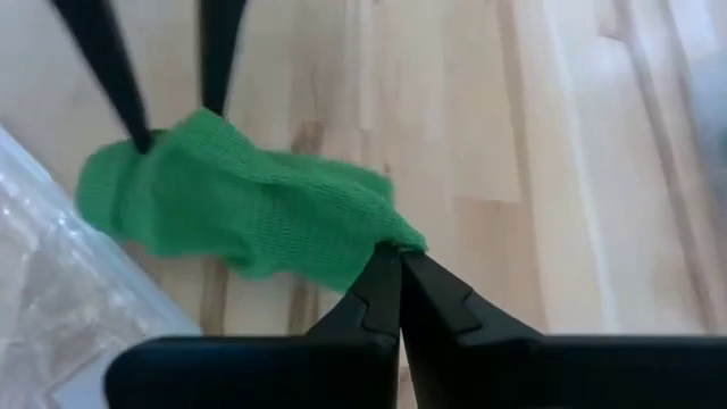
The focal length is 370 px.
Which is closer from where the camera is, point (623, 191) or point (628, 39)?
point (623, 191)

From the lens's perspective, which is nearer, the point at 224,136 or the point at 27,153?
the point at 224,136

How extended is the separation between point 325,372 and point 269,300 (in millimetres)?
126

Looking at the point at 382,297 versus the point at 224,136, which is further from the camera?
the point at 224,136

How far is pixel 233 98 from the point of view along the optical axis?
0.174 metres

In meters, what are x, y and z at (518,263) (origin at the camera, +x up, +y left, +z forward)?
(-0.032, -0.081, 0.192)

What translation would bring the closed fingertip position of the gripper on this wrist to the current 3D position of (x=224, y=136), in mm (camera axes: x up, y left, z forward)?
(39, 54, 6)

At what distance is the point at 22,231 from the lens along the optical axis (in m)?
0.136

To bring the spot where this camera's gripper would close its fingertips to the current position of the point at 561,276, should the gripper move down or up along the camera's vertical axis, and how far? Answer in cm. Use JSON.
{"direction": "down", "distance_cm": 2.2}

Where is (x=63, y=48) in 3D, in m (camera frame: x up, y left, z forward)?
(0.067, 0.130, 0.158)

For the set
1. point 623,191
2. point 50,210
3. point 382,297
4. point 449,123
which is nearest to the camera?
point 382,297

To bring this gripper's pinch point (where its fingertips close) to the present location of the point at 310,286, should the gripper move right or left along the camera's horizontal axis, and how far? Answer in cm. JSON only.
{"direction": "left", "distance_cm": 3.3}

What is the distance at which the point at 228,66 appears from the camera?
10.5cm

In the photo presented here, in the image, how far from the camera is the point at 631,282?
209 millimetres

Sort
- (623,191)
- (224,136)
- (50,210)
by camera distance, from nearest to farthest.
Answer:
(224,136), (50,210), (623,191)

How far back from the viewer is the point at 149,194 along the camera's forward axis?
0.383 ft

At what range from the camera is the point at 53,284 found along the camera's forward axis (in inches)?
5.26

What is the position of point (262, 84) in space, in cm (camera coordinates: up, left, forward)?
(5.7, 4.9, 18.0)

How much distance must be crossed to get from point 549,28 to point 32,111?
0.968ft

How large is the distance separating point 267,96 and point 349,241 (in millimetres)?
101

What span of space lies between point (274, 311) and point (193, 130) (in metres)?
0.079

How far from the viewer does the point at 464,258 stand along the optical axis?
0.602 ft

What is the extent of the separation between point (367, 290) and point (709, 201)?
0.291m

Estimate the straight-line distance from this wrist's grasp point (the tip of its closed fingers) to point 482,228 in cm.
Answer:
9.7

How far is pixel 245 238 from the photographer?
0.384 feet

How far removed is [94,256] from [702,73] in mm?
418

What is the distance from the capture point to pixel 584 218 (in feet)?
0.698
